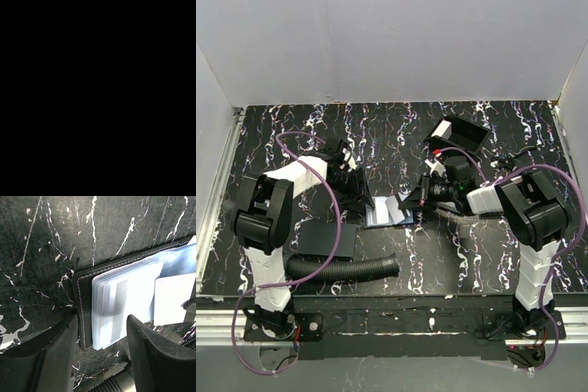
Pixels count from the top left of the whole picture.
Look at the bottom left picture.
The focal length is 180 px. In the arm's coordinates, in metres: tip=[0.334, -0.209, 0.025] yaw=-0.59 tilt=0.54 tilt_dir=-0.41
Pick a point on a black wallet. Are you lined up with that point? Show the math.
Black wallet: at (83, 302)
Going straight down, the gripper lands at: (101, 316)
Gap right in the picture ≈ -0.012 m
Gap up in the picture ≈ 0.018 m
Picture right, in the arm's axes = (cos(yaw), sin(yaw)) = (cos(-0.59), sin(-0.59)) = (0.831, -0.556)
Picture up, in the arm's axes = (-sin(yaw), cos(yaw)) = (0.556, 0.831)
Move = gap right × picture right + gap up × picture up = -0.012 × (0.831, -0.556) + 0.018 × (0.556, 0.831) = (0.000, 0.022) m
Goal = tip + move = (0.334, -0.209) + (0.000, 0.022) = (0.334, -0.187) m
Distance to move = √(0.000² + 0.022²) = 0.022 m
Lined up (within 0.02 m)? 0.022 ≥ 0.02, so no
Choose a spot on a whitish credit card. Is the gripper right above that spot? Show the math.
Whitish credit card: at (175, 300)
Going straight down, the gripper lands at: (101, 316)
Gap right in the picture ≈ 0.079 m
Gap up in the picture ≈ -0.011 m, ignoring height (the point only appears above the landing spot because of the viewpoint)
Picture right, in the arm's axes = (cos(yaw), sin(yaw)) = (cos(-0.59), sin(-0.59)) = (0.831, -0.556)
Picture up, in the arm's axes = (-sin(yaw), cos(yaw)) = (0.556, 0.831)
Move = gap right × picture right + gap up × picture up = 0.079 × (0.831, -0.556) + (-0.011) × (0.556, 0.831) = (0.060, -0.053) m
Goal = tip + move = (0.334, -0.209) + (0.060, -0.053) = (0.394, -0.262) m
Distance to move = √(0.060² + (-0.053)²) = 0.080 m
Lined up (within 0.02 m)? 0.080 ≥ 0.02, so no
